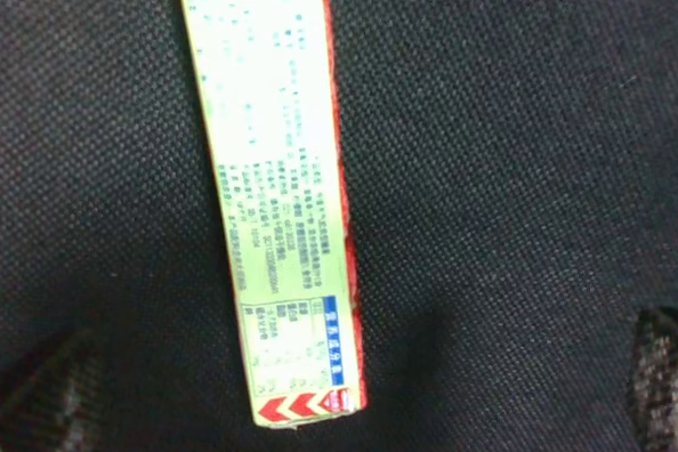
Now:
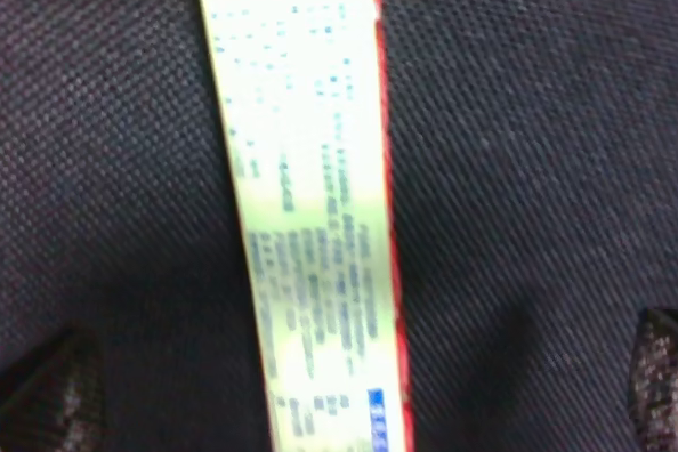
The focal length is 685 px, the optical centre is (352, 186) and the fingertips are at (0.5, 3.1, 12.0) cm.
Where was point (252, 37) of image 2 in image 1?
out of view
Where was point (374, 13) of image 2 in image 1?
out of view
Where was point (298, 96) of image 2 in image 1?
[259, 47]
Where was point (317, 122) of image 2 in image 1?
[275, 70]
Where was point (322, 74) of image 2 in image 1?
[278, 28]
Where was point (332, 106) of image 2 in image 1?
[287, 55]
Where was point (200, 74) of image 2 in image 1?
[173, 32]
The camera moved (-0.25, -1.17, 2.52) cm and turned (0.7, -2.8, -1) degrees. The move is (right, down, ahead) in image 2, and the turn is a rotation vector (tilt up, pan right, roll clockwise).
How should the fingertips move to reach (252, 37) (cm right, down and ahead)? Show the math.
Same point in image 1: out of view, so can't triangulate
Depth ≈ 11.5 cm
Right of the camera = (x - centre x) · depth / focal length = (252 - 352) · 11.5 / 685 = -1.7 cm
Down from the camera = (y - centre y) · depth / focal length = (37 - 186) · 11.5 / 685 = -2.5 cm
Offset = (right, down, depth) - fingertips = (-1.7, -2.5, 11.5) - (0.5, 3.1, 12.0) = (-2.2, -5.6, -0.5) cm
Between the fingers? no
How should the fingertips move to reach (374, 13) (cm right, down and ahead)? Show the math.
Same point in image 1: out of view, so can't triangulate
Depth ≈ 11.6 cm
Right of the camera = (x - centre x) · depth / focal length = (374 - 352) · 11.6 / 685 = 0.4 cm
Down from the camera = (y - centre y) · depth / focal length = (13 - 186) · 11.6 / 685 = -2.9 cm
Offset = (right, down, depth) - fingertips = (0.4, -2.9, 11.6) - (0.5, 3.1, 12.0) = (-0.1, -6.0, -0.4) cm
Between the fingers? no
